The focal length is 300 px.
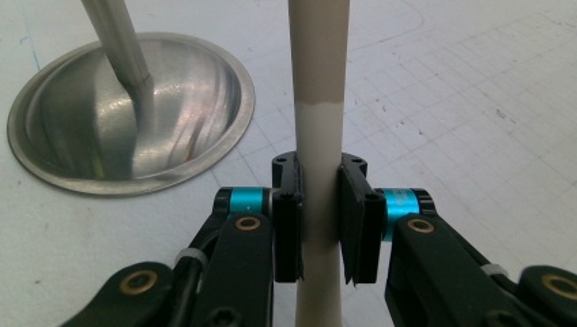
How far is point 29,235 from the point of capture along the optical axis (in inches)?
5.43

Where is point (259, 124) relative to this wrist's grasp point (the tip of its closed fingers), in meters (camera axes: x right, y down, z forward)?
(-0.029, -0.031, 0.081)

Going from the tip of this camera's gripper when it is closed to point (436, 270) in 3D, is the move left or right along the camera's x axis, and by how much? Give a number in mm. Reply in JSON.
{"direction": "right", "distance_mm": 18}

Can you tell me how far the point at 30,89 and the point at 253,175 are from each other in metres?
0.152

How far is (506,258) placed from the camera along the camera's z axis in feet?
0.511

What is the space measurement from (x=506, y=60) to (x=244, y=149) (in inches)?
10.30

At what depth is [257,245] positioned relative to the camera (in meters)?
0.062

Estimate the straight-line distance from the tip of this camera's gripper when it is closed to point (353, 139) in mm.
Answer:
90

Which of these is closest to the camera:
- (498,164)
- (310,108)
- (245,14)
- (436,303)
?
(436,303)

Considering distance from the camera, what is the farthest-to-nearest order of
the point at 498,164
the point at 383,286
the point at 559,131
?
the point at 559,131 → the point at 498,164 → the point at 383,286

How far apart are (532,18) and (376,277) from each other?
1.315 feet

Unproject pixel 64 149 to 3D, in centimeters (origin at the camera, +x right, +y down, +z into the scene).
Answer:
(-12.2, -0.7, 16.0)

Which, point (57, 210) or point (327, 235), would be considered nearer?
point (327, 235)

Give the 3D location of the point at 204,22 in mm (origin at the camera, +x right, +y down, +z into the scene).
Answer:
(-72, -123, 257)

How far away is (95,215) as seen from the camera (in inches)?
5.77

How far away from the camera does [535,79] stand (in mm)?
258

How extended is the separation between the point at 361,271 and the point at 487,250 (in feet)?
0.394

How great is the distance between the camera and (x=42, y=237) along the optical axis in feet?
0.452

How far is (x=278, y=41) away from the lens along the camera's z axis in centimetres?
25.1

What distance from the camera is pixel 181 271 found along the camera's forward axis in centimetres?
6.1

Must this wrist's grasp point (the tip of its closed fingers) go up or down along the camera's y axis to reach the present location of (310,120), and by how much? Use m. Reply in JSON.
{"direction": "up", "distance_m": 0.019}

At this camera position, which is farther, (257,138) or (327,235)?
(257,138)

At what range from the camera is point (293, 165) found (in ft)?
0.303

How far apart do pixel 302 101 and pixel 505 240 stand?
0.153 meters

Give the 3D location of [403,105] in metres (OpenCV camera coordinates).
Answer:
(0.086, -0.042, 0.218)

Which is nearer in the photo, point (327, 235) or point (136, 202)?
point (327, 235)
